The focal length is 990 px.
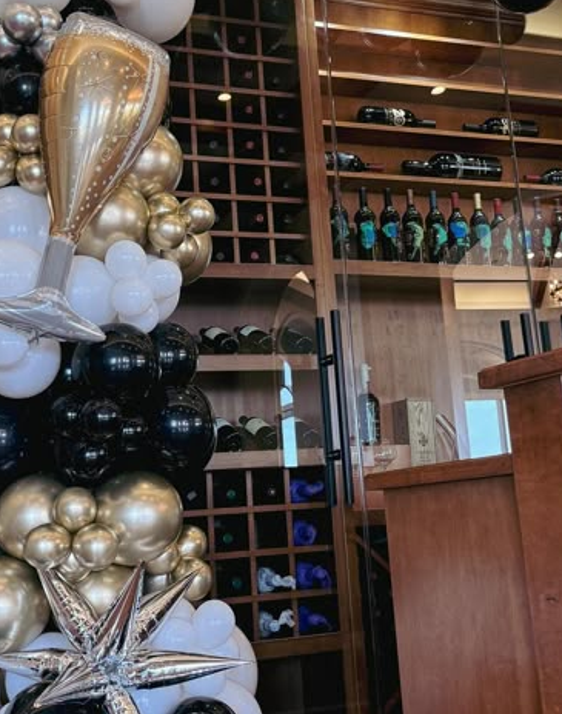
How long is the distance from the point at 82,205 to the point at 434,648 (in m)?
1.05

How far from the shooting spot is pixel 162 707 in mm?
1896

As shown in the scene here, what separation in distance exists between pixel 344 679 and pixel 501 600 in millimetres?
1477

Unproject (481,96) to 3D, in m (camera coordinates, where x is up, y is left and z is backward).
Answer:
(0.90, -0.69, -3.34)

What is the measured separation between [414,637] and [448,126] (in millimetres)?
2205

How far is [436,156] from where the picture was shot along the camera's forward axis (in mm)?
3424

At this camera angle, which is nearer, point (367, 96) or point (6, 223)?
point (6, 223)

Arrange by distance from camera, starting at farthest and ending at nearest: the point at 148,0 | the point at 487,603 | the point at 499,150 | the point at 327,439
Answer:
1. the point at 499,150
2. the point at 327,439
3. the point at 148,0
4. the point at 487,603

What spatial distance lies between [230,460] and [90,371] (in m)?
1.06

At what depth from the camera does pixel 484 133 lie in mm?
3392

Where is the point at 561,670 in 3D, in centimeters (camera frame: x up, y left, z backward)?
(-39, -35, -128)

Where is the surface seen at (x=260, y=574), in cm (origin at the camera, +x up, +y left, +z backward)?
(-63, 6, -291)

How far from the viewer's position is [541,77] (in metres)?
3.36

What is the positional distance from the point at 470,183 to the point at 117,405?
187 cm

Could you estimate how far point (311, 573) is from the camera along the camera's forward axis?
2.93 meters

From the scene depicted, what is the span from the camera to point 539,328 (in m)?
3.08

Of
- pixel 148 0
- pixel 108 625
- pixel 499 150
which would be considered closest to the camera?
pixel 108 625

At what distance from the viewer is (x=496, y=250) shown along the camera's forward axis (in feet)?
10.5

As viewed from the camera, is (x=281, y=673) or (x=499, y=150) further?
(x=499, y=150)

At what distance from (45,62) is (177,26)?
0.46 meters

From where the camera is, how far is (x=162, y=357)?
205cm

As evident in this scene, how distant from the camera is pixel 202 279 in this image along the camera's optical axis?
303 centimetres

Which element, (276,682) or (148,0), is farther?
(276,682)
